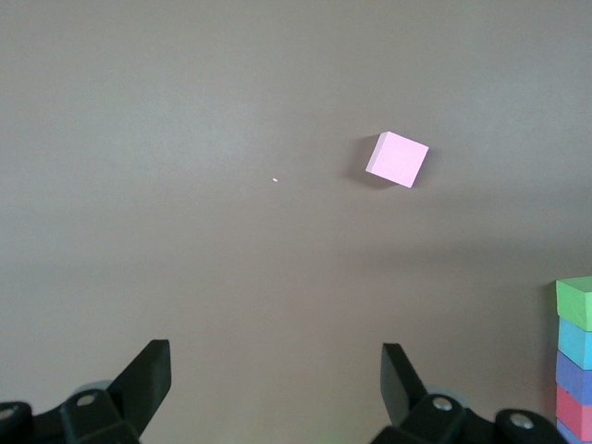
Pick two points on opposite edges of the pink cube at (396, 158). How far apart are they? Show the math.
Real size: about 6.0 cm
Opposite edges: (388, 179), (405, 137)
Size in pixels = sqrt((405 - 388)^2 + (179 - 137)^2) = 45 px
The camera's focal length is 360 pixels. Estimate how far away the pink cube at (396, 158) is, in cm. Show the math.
Depth = focal length * real size / size in pixels = 360 * 6.0 / 45 = 48.0 cm
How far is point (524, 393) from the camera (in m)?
0.61
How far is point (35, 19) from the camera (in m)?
0.55
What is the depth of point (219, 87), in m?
0.55
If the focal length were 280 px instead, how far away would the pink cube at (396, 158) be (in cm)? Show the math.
Depth = focal length * real size / size in pixels = 280 * 6.0 / 45 = 37.3 cm
